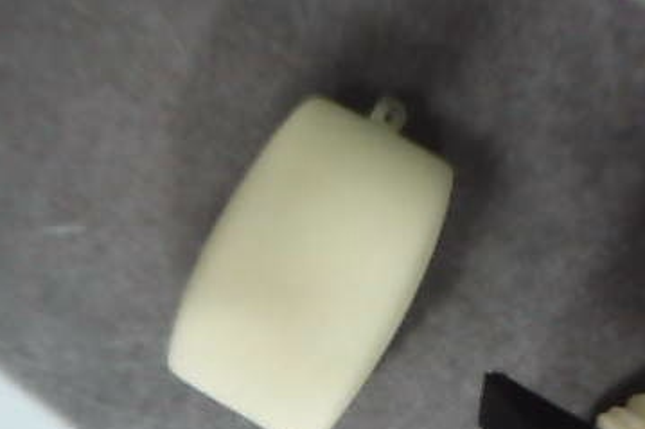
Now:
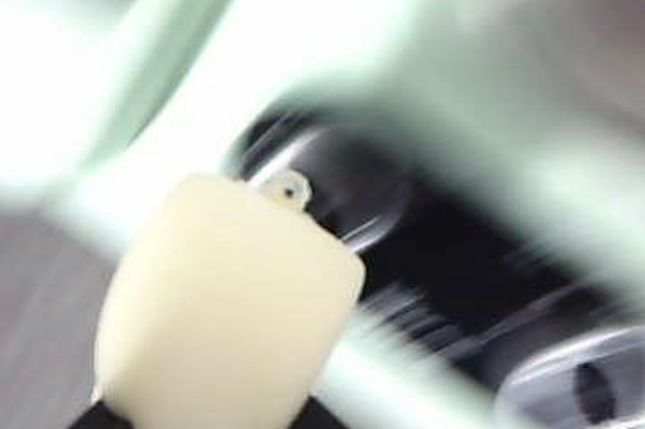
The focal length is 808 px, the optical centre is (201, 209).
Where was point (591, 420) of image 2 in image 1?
out of view
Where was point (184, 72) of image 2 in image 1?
out of view
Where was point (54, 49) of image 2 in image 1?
out of view
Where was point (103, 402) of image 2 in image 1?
on the gripper
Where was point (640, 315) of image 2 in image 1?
out of view
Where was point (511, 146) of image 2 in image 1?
out of view
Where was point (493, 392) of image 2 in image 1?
out of view
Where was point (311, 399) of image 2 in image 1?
on the gripper
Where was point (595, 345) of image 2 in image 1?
out of view
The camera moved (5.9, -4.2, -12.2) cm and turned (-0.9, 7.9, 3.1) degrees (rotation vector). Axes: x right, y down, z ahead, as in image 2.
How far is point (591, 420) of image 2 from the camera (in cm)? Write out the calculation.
Same point in image 1: out of view, so can't triangulate
Depth ~ 20.3 cm
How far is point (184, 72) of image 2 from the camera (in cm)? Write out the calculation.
Same point in image 1: out of view, so can't triangulate
Depth ~ 20.9 cm
